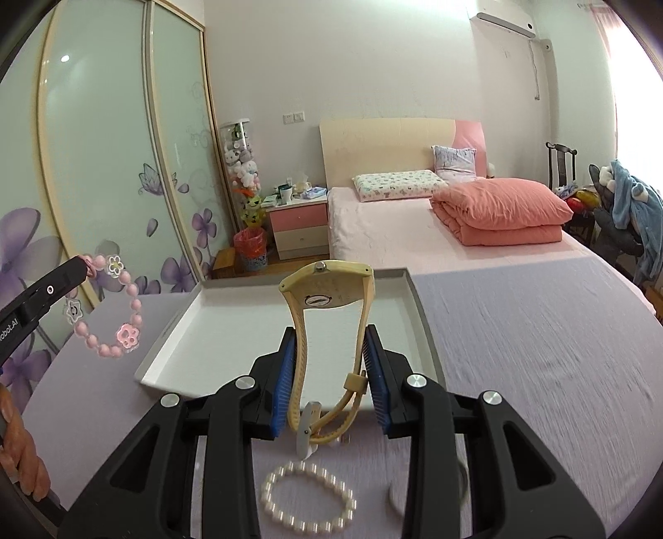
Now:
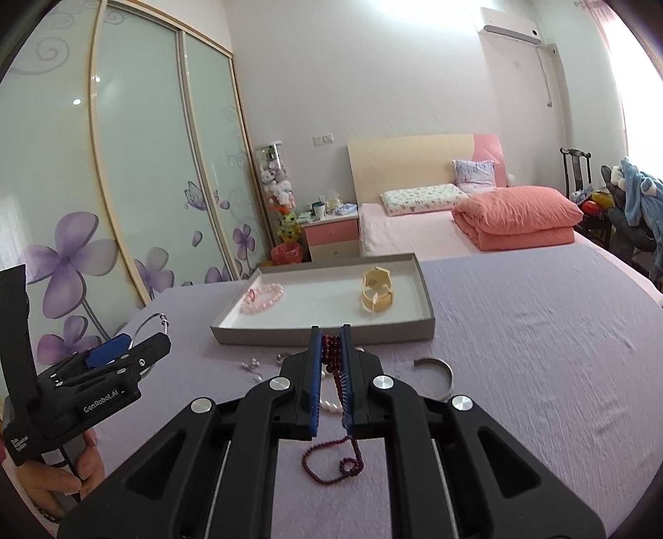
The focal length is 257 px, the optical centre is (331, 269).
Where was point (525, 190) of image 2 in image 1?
[513, 183]
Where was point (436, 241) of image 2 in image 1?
[414, 232]
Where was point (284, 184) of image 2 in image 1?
[249, 165]
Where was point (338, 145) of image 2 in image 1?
[310, 124]
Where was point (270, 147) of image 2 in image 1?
[236, 126]
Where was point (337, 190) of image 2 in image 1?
[306, 172]
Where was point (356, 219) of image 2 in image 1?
[326, 203]
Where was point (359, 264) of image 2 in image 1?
hidden
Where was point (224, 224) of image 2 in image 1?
[182, 210]
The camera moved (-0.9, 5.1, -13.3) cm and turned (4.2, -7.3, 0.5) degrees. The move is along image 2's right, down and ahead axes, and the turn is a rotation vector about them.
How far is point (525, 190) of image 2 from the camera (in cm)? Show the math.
Match in image 1: (513, 183)
Lens distortion: too large to triangulate
Depth by eye ≈ 104.0 cm
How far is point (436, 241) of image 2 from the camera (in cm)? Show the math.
Match in image 1: (414, 232)
Lens distortion: too large to triangulate
Depth by eye ≈ 127.5 cm
